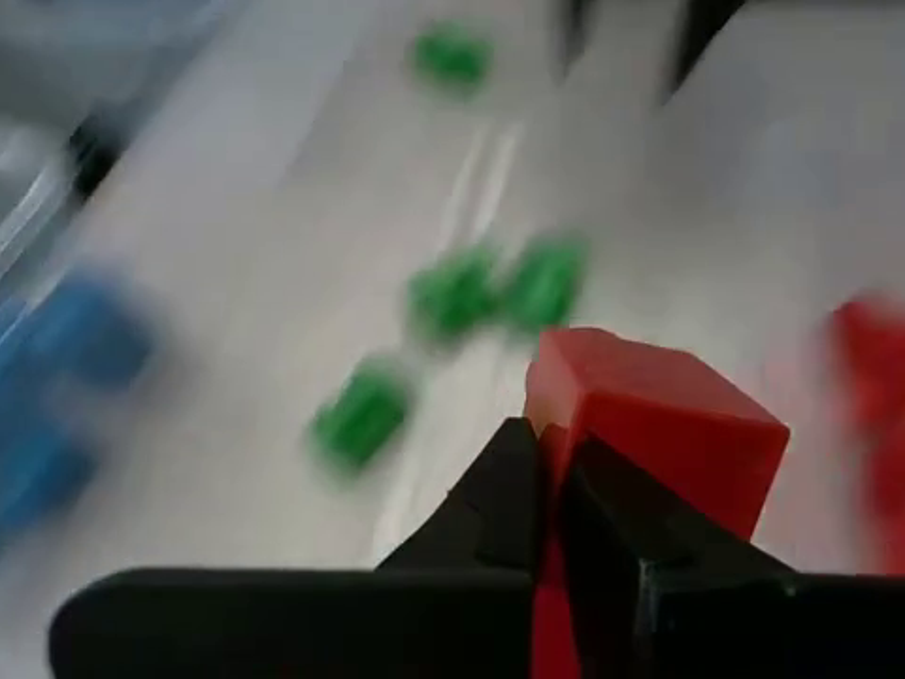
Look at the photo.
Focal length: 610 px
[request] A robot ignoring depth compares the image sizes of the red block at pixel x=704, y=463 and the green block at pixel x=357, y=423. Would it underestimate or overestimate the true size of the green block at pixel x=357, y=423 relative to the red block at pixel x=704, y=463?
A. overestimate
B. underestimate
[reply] B
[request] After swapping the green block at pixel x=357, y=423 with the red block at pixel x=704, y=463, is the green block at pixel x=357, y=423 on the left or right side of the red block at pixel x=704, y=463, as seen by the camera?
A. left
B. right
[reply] B
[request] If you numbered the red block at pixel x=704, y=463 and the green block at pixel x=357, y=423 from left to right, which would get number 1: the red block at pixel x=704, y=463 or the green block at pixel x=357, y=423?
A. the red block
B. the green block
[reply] B
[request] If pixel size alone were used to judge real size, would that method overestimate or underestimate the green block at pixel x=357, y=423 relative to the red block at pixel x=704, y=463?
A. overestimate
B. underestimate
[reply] B
